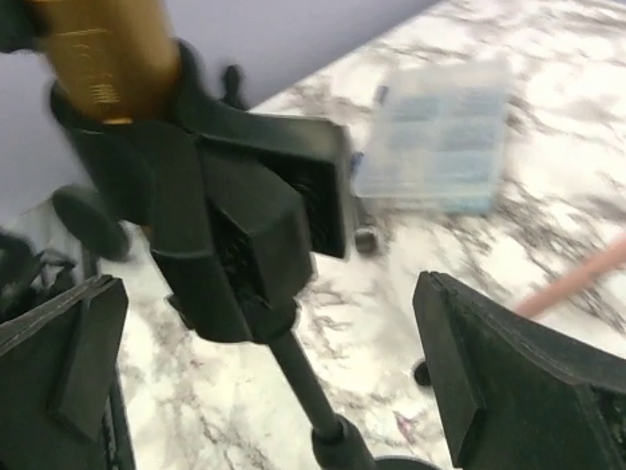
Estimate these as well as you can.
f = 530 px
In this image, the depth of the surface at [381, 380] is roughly 41.9 cm.
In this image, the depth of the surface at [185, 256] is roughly 12.0 cm.
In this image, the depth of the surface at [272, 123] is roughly 13.9 cm.
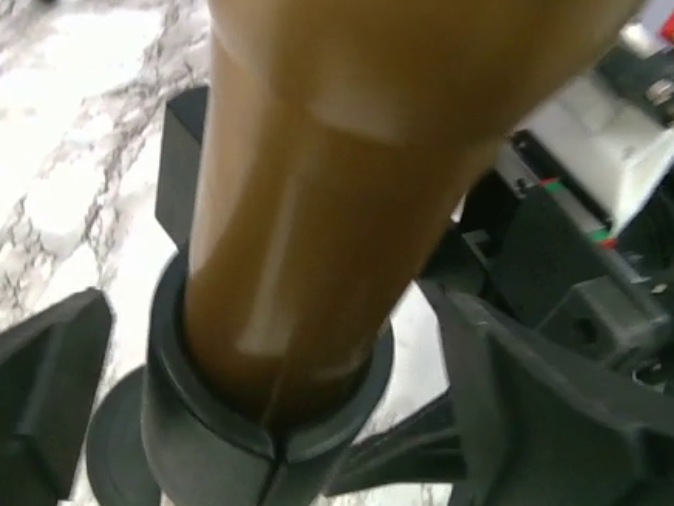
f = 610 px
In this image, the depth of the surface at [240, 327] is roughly 10.1 cm.
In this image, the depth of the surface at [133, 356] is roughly 38.9 cm.
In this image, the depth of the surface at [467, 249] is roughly 24.5 cm.
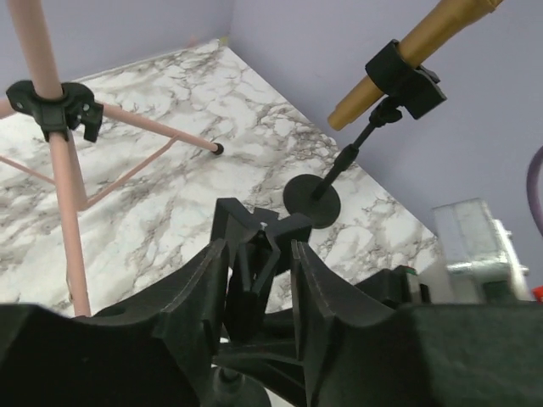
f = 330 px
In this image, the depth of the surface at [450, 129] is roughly 58.6 cm.
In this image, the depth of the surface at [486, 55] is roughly 49.9 cm.
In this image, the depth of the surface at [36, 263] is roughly 41.1 cm.
